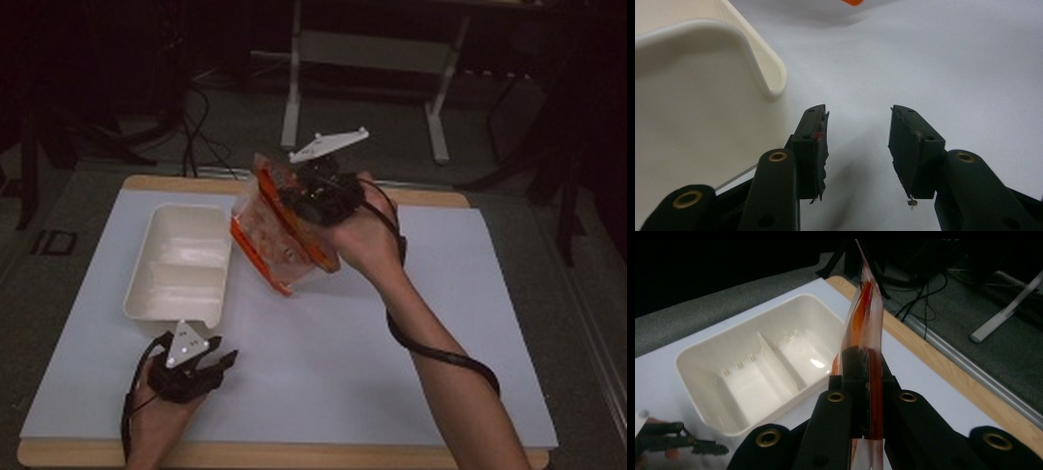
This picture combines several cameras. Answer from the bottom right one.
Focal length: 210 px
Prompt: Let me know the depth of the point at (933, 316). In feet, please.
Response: Roughly 5 feet

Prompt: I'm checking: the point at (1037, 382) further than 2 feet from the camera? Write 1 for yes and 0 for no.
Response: 1

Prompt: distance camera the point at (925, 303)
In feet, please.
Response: Roughly 5 feet

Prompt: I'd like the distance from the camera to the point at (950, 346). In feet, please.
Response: Roughly 4 feet

